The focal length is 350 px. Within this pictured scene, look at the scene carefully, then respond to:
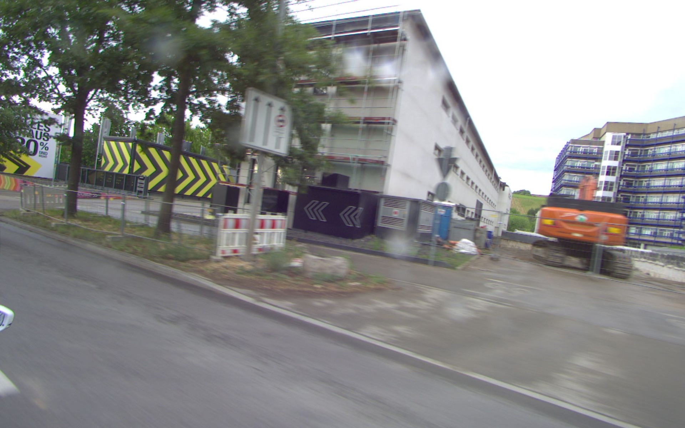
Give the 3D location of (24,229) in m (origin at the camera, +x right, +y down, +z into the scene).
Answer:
(-10.18, 0.18, 11.20)

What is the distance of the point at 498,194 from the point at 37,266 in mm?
78085

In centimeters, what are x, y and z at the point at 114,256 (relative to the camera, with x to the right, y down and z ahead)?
(-531, 75, 815)

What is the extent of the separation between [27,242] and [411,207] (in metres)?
13.4

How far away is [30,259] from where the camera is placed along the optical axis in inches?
277

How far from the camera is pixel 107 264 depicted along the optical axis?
300 inches

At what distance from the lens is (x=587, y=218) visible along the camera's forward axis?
13.6m

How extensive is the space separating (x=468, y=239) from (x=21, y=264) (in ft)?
50.3

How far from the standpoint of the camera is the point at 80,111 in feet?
44.6

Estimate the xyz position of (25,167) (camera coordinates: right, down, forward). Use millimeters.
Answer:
(-33980, -5766, 37578)

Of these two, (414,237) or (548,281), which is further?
(414,237)

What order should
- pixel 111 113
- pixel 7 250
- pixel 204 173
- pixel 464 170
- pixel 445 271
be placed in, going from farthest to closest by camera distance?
1. pixel 204 173
2. pixel 464 170
3. pixel 111 113
4. pixel 445 271
5. pixel 7 250

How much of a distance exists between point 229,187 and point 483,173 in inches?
1561

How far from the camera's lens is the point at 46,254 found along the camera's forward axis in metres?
7.73

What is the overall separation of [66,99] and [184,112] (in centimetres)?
707

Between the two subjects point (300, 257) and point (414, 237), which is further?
point (414, 237)

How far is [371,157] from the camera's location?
18228 millimetres

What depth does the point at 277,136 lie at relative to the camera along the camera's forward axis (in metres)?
8.42

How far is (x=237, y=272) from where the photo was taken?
7.25 metres

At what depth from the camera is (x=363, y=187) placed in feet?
60.5

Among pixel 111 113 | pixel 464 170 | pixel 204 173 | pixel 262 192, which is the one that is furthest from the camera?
pixel 204 173

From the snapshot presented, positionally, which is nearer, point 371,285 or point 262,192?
point 371,285

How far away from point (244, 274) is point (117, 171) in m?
42.6
